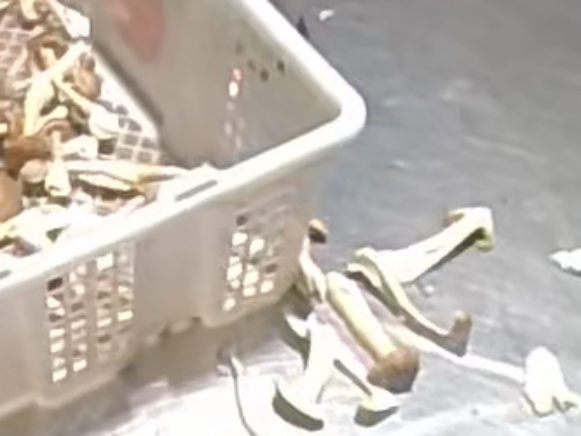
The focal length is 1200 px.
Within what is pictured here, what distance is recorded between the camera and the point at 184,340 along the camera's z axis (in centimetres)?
78.3

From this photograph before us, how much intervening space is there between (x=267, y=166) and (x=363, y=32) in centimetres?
35.8

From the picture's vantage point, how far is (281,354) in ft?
2.52

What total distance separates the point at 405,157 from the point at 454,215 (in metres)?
0.07

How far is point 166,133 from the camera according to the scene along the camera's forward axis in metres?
0.89

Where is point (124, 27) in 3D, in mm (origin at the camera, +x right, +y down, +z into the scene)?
(-134, -156, 972)

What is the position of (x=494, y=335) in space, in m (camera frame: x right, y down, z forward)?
(0.126, 0.073, 0.811)

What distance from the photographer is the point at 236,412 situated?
2.431ft

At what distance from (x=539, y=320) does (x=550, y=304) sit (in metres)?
0.02

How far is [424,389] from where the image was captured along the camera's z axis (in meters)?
0.77

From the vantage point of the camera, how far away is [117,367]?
75.0 cm

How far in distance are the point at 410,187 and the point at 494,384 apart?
163 mm

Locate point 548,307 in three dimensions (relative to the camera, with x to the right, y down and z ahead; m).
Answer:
(0.163, 0.056, 0.830)

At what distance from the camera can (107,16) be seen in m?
0.98

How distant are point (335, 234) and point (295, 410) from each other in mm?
138

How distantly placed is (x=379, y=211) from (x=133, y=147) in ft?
0.59

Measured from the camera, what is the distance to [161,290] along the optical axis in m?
0.77

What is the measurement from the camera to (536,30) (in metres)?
1.01
